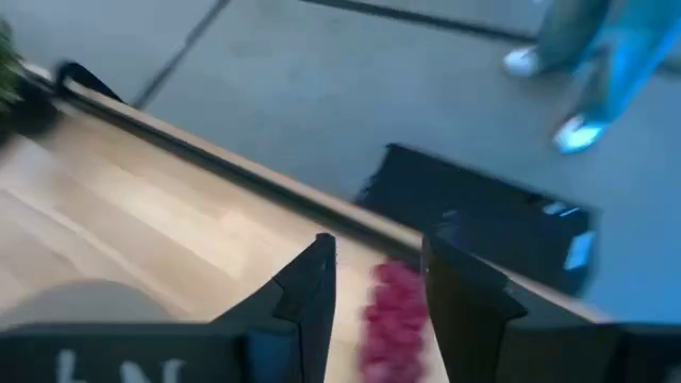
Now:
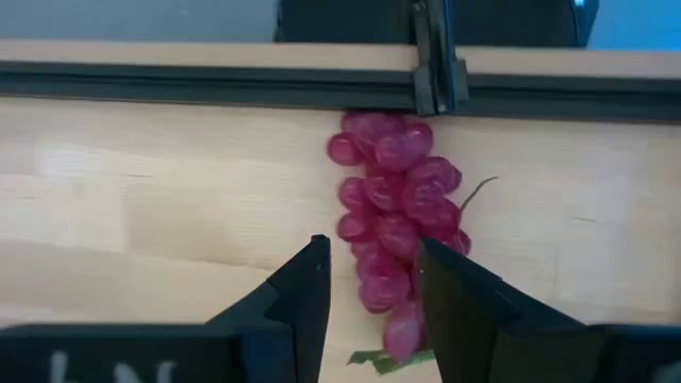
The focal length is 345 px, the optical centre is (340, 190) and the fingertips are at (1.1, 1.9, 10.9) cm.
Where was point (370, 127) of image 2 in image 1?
[397, 267]
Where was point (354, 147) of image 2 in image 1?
[386, 273]
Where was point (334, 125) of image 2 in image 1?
[380, 260]
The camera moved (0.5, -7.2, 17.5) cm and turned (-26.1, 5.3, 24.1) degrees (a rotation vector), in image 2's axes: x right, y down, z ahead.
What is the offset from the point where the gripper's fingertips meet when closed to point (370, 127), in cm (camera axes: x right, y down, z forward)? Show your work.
Same point in image 1: (397, 267)
Lens distortion: small
With the camera's turn undone = (397, 267) rotated by (26.1, -5.3, -24.1) degrees = (359, 88)
Disparity in y = 88 - 127 = -39 px
Pixels from centre = 88 - 190 = -102 px
Depth = (focal length · move down - pixels from centre · move ahead) / disparity = (345 · (-7.2) - (-102) · 17.5) / (-39) = (-2484 - (-1785)) / (-39) = -699 / (-39) = 17.9 cm
Right of the camera = (x - centre x) · depth / focal length = (370 - 340) · 17.9 / 345 = 1.6 cm
Down from the camera = (y - centre y) · depth / focal length = (127 - 190) · 17.9 / 345 = -3.3 cm
From the fingertips = (right, down, depth) - fingertips = (1.6, -3.3, 17.9) - (1.1, 1.9, 10.9) = (0.5, -5.2, 7.0) cm
Between the fingers? no
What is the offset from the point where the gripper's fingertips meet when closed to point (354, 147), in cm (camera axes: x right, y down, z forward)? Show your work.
Same point in image 1: (386, 273)
Lens distortion: small
With the camera's turn undone = (386, 273) rotated by (26.1, -5.3, -24.1) degrees = (351, 98)
Disparity in y = 98 - 147 = -49 px
Pixels from centre = 98 - 190 = -92 px
Depth = (focal length · move down - pixels from centre · move ahead) / disparity = (345 · (-7.2) - (-92) · 17.5) / (-49) = (-2484 - (-1610)) / (-49) = -874 / (-49) = 17.8 cm
Right of the camera = (x - centre x) · depth / focal length = (354 - 340) · 17.8 / 345 = 0.7 cm
Down from the camera = (y - centre y) · depth / focal length = (147 - 190) · 17.8 / 345 = -2.2 cm
From the fingertips = (right, down, depth) - fingertips = (0.7, -2.2, 17.8) - (1.1, 1.9, 10.9) = (-0.4, -4.1, 6.9) cm
Between the fingers? no
